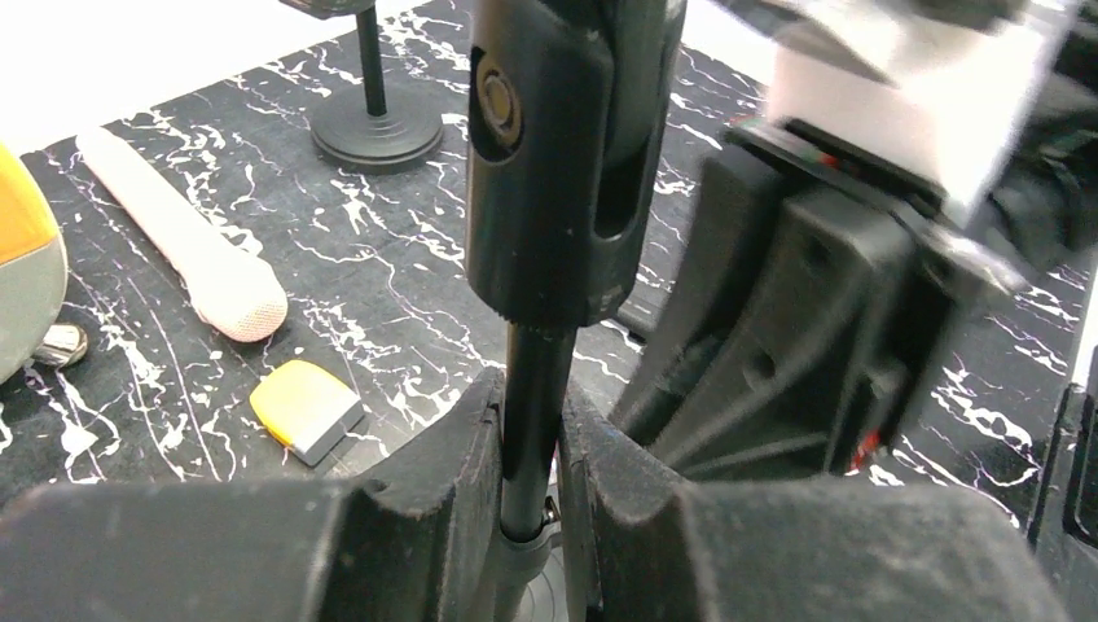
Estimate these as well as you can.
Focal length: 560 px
The direction the cream microphone must move sideways to be horizontally centred in the image is right.
The way the yellow-and-grey block at pixel (307, 407) must go, vertically in the frame, to land at the cream microphone is up.
The direction the yellow-and-grey block at pixel (307, 407) must move sideways to be horizontally centred in the image is right.
